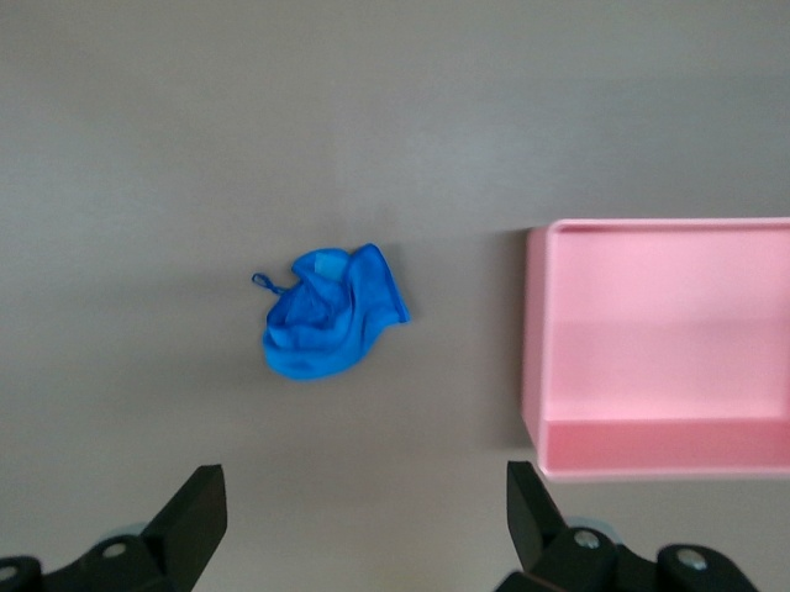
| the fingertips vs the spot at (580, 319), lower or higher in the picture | lower |
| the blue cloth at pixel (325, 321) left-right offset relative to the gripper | left by 0.062 meters |
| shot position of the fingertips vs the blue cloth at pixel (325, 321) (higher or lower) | lower |
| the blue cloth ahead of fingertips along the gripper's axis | 0.338 meters |
